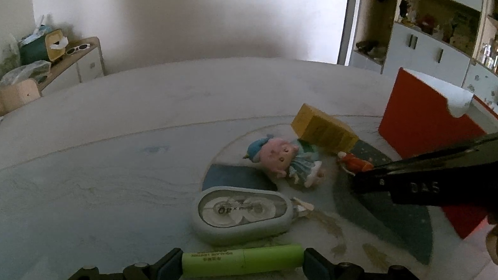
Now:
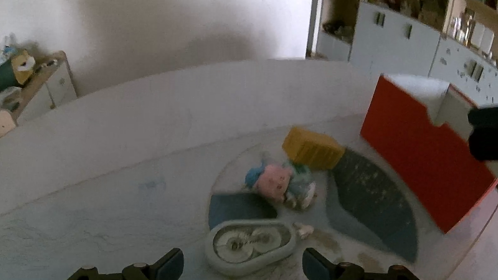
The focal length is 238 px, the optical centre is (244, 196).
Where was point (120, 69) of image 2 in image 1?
[151, 61]
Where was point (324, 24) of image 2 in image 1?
[357, 43]
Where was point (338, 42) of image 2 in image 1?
[370, 62]
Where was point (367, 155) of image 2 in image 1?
[384, 150]
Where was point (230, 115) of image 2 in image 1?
[247, 99]
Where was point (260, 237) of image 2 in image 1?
[252, 205]
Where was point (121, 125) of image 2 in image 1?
[139, 99]
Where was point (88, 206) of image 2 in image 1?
[88, 164]
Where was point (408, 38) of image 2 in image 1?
[438, 62]
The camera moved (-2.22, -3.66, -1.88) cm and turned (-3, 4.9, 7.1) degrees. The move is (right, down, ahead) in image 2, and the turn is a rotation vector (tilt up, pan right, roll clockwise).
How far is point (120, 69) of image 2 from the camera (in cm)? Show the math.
Same point in image 1: (151, 61)
Lens distortion: too large to triangulate
Depth by eye ≈ 86.5 cm
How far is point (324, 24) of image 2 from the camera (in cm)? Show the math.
Same point in image 1: (357, 43)
Lens distortion: too large to triangulate
Depth by eye ≈ 219.2 cm
